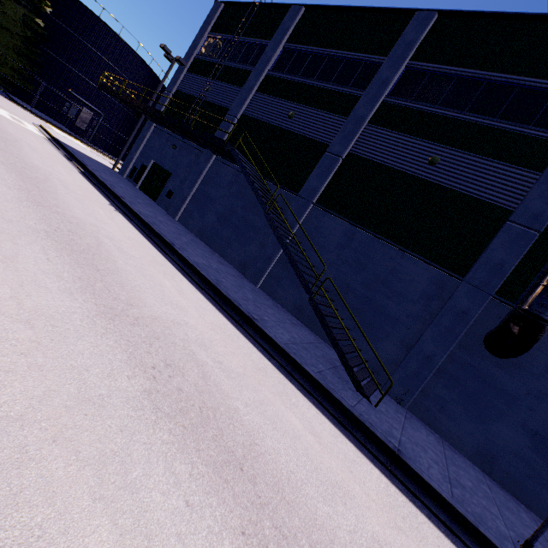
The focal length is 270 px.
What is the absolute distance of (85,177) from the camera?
46.7ft

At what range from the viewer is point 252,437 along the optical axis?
4.21 m

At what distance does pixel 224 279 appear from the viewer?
11.2 metres

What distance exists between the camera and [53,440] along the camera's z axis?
8.41 ft

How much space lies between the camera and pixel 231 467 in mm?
3475

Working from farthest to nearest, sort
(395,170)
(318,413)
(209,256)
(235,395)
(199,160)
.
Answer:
(199,160) > (209,256) > (395,170) > (318,413) > (235,395)

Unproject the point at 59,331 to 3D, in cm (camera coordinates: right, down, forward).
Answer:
(-298, 80, 380)

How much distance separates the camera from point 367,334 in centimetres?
1102

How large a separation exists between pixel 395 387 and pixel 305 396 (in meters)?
5.17

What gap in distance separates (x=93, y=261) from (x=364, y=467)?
7.22 m

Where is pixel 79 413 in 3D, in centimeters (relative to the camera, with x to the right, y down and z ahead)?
(-209, 150, 293)

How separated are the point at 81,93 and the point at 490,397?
1758 inches

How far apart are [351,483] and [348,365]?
160 inches

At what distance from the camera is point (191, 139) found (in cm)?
1850

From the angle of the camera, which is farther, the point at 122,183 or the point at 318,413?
the point at 122,183

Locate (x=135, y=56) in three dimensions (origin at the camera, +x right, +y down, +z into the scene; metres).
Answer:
(-16.77, -26.32, 33.22)

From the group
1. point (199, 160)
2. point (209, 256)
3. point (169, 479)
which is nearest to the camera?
point (169, 479)

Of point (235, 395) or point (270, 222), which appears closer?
point (235, 395)

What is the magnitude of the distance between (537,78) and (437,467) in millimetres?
13671

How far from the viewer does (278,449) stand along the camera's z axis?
430cm

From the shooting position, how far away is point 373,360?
422 inches

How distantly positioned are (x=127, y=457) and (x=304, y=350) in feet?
21.6

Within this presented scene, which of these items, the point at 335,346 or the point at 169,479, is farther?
the point at 335,346
